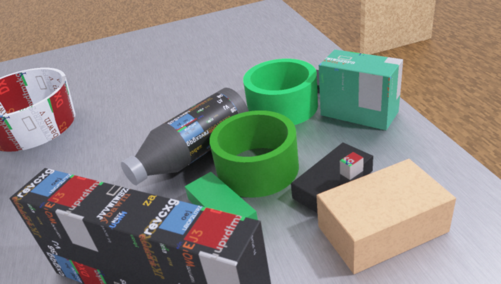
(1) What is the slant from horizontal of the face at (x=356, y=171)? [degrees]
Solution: 90
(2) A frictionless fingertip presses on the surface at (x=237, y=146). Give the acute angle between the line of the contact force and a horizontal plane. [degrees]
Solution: 0
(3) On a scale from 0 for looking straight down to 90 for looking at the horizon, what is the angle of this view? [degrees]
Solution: 54
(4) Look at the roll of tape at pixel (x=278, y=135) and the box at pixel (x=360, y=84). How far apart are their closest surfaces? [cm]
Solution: 7.8
